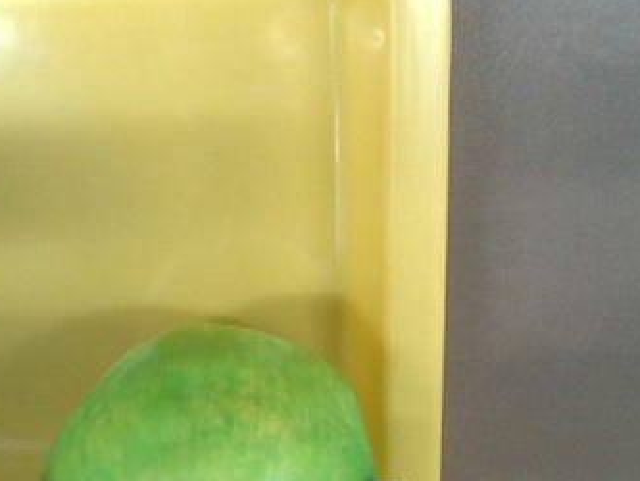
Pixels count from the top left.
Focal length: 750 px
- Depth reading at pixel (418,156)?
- Somewhere near 171 millimeters.
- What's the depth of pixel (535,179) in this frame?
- Close to 205 millimeters.
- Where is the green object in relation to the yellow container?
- in the yellow container
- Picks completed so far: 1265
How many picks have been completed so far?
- 1265 picks
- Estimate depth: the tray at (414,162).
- It's roughly 171 millimeters from the lens.
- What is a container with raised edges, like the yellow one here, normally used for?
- holding or carrying items
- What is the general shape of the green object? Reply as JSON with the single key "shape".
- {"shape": "round"}
